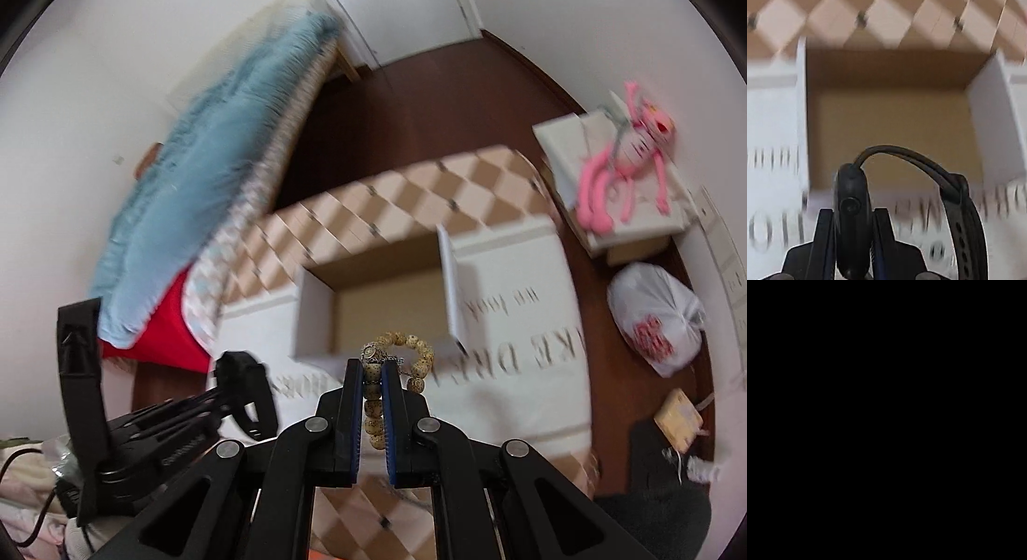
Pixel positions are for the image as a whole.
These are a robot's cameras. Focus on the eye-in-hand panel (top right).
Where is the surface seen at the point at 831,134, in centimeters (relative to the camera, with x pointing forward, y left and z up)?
(29.0, 5.0, 0.5)

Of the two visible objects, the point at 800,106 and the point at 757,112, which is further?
the point at 757,112

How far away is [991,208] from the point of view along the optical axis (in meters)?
0.308

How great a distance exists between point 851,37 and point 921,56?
95 millimetres

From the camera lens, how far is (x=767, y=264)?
242mm

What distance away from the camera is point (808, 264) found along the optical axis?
90 millimetres

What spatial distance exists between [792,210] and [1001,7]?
373mm

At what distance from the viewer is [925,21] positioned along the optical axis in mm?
365

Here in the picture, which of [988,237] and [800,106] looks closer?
[800,106]

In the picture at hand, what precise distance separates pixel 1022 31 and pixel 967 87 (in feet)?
0.504

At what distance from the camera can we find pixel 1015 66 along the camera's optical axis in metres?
0.378

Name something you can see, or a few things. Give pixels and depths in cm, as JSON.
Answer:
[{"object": "black smartwatch", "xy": [852, 213], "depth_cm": 10.9}, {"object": "open cardboard box", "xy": [891, 112], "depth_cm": 31.2}]

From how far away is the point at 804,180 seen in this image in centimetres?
20.3

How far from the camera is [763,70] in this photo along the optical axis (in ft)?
0.975

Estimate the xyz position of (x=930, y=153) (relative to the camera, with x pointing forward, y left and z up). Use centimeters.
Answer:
(30.8, -4.2, -1.3)

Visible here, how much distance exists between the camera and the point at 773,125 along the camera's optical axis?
282 millimetres

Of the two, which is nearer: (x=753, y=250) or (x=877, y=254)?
(x=877, y=254)
